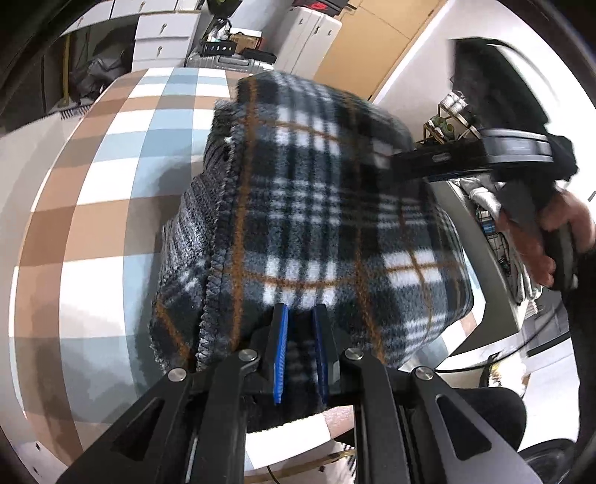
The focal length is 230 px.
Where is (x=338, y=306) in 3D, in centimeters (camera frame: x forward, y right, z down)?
(12.8, 2.4, 2.9)

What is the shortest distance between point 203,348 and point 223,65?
1.214 metres

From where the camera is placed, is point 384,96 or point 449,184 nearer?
point 449,184

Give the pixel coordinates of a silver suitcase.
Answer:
(224,60)

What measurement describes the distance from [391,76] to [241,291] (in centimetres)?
241.9

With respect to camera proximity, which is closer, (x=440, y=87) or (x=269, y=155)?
(x=269, y=155)

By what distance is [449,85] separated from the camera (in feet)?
3.685

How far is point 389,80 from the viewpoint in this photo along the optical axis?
1.592 meters

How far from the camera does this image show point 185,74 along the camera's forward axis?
1.104 ft

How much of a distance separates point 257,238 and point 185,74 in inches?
19.11

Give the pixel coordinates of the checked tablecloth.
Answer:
(104, 194)

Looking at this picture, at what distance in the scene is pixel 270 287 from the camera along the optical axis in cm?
11.9

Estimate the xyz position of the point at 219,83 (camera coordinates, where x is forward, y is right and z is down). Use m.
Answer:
(0.355, -0.154, -0.349)

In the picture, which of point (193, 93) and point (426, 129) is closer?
point (193, 93)

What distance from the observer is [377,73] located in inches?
61.80

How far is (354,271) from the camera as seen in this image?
0.135 m

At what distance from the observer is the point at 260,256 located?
0.119 metres

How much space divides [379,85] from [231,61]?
62.91 inches

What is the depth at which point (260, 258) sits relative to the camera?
119 millimetres
